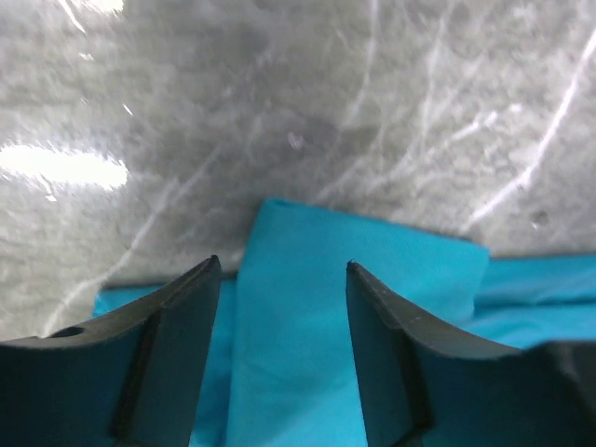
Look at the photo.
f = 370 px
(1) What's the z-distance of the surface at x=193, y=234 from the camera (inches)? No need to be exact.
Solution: About 7 in.
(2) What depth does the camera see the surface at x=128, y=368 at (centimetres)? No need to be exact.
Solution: I'd say 7 cm.
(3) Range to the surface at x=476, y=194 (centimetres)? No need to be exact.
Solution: Looks like 21 cm.
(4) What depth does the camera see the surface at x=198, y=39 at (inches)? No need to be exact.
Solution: 5 in.
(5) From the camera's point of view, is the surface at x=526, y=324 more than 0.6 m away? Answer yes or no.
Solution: No
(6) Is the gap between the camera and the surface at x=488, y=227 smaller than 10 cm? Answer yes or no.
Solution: No
